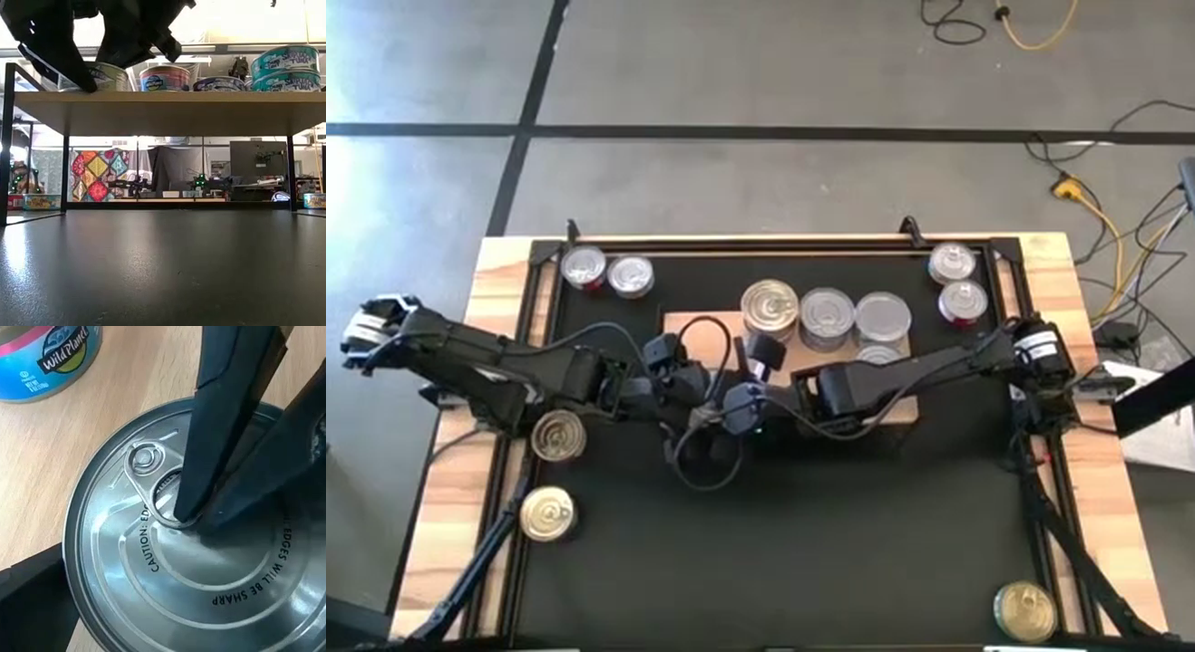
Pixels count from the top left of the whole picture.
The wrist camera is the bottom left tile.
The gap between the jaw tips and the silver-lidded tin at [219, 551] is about thirty-four millimetres.
